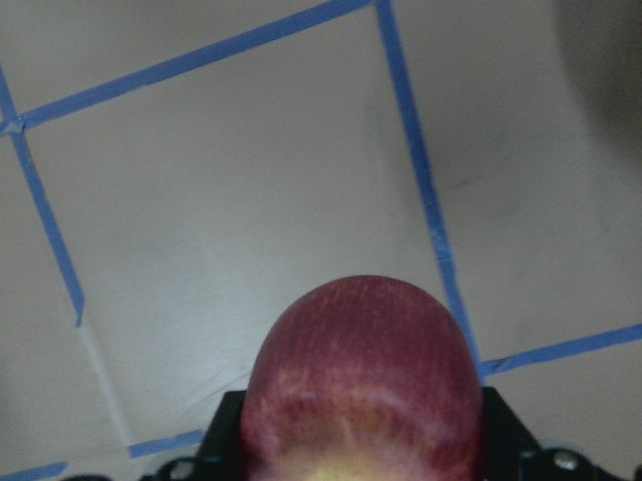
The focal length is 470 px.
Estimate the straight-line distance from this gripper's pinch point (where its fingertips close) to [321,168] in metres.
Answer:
0.163

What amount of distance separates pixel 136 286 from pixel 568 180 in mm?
279

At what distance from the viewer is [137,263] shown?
308 mm

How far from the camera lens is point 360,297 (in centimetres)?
15.1

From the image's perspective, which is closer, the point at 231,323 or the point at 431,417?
the point at 431,417

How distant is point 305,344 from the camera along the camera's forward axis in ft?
0.451

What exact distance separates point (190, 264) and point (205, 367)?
7.2 cm

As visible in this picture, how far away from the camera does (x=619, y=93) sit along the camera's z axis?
264 mm

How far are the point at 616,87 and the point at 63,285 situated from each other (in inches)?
14.39

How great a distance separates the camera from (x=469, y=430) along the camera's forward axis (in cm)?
13.0

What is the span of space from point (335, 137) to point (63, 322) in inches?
8.80

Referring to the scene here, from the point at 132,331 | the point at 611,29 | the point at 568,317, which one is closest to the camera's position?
the point at 611,29

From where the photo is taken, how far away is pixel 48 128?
29.6cm

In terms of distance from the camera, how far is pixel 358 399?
0.126 meters

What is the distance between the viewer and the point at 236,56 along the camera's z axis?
27.8cm

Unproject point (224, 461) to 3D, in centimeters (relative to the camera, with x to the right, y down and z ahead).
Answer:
(-2.5, 5.6, 11.7)

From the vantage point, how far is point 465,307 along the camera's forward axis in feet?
0.969

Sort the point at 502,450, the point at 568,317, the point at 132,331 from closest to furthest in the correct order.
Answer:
the point at 502,450
the point at 568,317
the point at 132,331

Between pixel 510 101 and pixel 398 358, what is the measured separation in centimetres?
19.9

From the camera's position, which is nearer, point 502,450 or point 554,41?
point 502,450

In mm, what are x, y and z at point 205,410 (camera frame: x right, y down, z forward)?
(-82, 118, 324)

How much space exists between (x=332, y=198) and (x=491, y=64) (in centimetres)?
12.0

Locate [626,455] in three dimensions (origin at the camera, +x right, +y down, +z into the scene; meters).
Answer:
(0.200, 0.142, 0.306)

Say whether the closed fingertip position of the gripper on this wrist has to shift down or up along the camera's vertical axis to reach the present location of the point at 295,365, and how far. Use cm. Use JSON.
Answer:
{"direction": "up", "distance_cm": 2.2}

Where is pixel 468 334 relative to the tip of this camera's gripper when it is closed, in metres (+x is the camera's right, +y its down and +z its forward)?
(0.082, 0.002, 0.139)

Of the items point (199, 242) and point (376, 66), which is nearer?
point (376, 66)

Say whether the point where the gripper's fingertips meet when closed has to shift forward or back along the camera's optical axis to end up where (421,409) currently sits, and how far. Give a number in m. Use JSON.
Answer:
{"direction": "back", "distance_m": 0.035}
